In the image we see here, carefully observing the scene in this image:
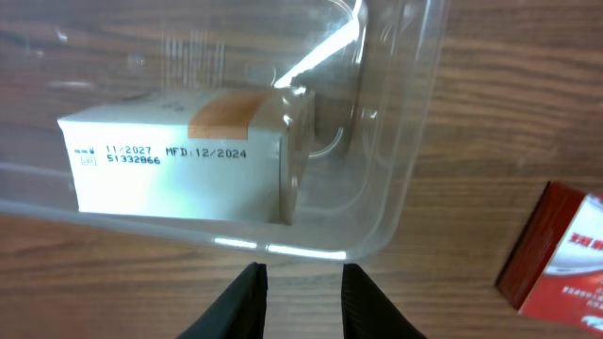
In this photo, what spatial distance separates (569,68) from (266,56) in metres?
0.184

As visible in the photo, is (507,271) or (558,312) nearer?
(558,312)

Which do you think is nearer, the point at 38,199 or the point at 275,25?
the point at 275,25

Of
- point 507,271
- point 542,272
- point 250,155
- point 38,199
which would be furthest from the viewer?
point 38,199

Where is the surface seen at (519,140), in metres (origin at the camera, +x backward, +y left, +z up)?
(-0.195, -0.142, 0.018)

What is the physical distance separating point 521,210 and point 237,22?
0.226m

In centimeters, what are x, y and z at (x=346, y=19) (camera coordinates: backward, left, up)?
(-18.5, -2.9, 9.1)

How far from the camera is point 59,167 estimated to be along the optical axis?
23.0cm

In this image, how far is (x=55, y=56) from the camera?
0.207 meters

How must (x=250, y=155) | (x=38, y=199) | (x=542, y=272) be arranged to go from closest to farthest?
(x=250, y=155)
(x=542, y=272)
(x=38, y=199)

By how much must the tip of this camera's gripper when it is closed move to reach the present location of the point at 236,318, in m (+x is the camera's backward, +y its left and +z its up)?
(0.030, 0.013, 0.003)

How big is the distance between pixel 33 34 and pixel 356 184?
24.2cm

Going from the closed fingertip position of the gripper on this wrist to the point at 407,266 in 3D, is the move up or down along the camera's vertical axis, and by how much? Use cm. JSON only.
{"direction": "down", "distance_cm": 3.9}

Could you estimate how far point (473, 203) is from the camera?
20.9 centimetres

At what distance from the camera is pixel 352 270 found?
8.6cm

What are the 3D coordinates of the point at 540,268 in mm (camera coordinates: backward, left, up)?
(-188, -150, -63)

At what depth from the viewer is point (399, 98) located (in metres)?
0.195

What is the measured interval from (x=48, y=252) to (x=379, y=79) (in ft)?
0.970

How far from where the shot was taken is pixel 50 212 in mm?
242

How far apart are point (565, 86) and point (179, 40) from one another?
0.242m

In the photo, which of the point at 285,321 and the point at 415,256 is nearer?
the point at 415,256

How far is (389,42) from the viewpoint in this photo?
7.35 inches

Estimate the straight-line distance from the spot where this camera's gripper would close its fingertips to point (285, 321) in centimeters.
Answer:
18.0

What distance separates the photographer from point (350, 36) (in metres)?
0.187

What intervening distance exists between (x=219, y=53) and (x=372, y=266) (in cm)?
18.5

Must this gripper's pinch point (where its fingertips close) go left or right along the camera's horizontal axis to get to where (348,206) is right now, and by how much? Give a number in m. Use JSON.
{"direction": "right", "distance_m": 0.035}

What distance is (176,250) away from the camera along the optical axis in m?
0.241
